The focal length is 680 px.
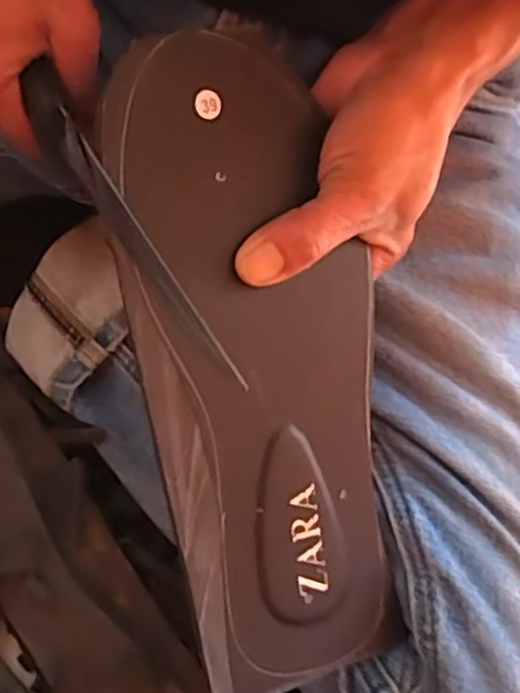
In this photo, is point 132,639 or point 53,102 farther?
point 132,639

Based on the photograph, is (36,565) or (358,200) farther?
(36,565)

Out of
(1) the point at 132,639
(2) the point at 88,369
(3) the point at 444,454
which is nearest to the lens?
(3) the point at 444,454

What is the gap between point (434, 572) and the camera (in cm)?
28.7

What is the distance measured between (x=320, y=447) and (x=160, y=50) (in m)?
0.166

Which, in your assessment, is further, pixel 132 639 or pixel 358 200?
pixel 132 639

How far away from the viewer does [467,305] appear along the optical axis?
1.134 feet

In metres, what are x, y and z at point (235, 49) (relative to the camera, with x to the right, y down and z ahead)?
(-0.010, -0.113, 0.259)

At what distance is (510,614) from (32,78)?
0.284 metres

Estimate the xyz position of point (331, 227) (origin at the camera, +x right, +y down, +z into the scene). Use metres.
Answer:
(0.026, -0.045, 0.259)

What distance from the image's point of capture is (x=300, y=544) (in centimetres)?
27.9

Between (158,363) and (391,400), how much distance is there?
119 millimetres

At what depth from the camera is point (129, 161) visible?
0.805ft

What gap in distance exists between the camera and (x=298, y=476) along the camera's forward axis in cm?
27.9

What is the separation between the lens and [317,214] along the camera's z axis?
0.260m

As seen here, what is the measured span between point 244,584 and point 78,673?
0.129 metres

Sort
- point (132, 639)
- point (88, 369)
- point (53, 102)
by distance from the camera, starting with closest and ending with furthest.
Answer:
1. point (53, 102)
2. point (132, 639)
3. point (88, 369)

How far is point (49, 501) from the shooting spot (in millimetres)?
360

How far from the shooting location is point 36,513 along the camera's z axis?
357mm

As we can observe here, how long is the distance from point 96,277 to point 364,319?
0.575ft

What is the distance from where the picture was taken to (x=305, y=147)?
0.276m

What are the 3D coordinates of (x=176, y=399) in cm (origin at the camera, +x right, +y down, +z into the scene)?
(-3.3, 2.0, 26.1)

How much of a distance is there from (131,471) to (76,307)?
0.100 m
